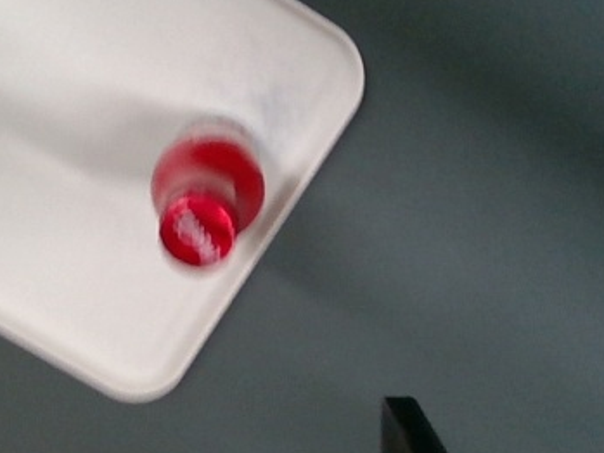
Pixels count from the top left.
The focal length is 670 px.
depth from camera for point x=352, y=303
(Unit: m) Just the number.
0.438

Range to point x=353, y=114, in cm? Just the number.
40.7

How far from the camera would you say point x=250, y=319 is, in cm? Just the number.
43.2

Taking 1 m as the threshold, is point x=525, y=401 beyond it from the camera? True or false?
false

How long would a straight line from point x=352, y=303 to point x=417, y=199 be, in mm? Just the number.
78

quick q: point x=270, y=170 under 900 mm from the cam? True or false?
true

